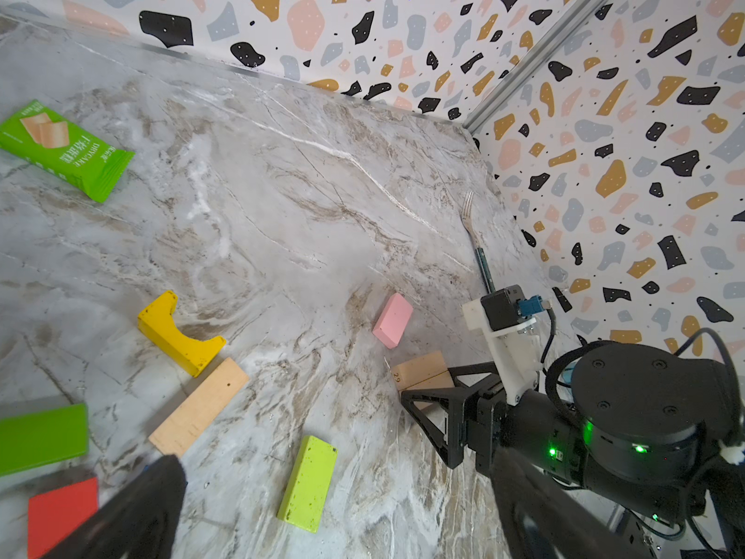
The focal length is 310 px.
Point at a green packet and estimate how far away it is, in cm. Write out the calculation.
Pixel: (36, 134)
Endpoints: (45, 169), (71, 122)
Size in the image = √((71 − 45)² + (169 − 122)²) = 54 px
Real size ≈ 4.4 cm
Depth = focal length × real size ÷ size in the image = 310 × 4.4 ÷ 54 = 25.3 cm
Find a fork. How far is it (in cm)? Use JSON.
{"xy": [468, 199], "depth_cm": 60.3}
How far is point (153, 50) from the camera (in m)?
0.36
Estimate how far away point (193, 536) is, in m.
0.22
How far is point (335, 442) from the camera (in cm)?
29.3
